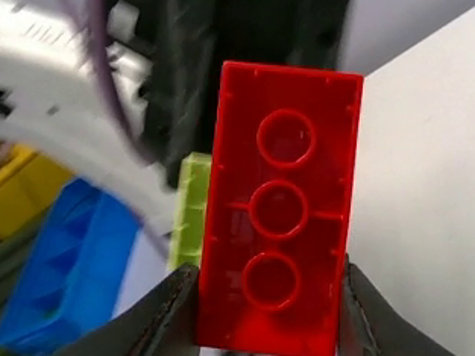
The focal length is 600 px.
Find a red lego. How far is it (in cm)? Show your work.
Pixel: (276, 221)
Edge pixels: (264, 354), (292, 68)
Size in the image = sqrt((292 - 264)**2 + (354 - 68)**2) = 287 px
Real size ~ 6.4 cm
Distance = focal length * real size / size in the image = 600 * 6.4 / 287 = 13.4 cm
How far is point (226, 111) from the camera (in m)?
0.132
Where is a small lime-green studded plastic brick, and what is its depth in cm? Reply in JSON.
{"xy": [196, 167], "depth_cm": 20.3}
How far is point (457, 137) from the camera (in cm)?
62.7
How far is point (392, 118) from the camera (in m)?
0.723
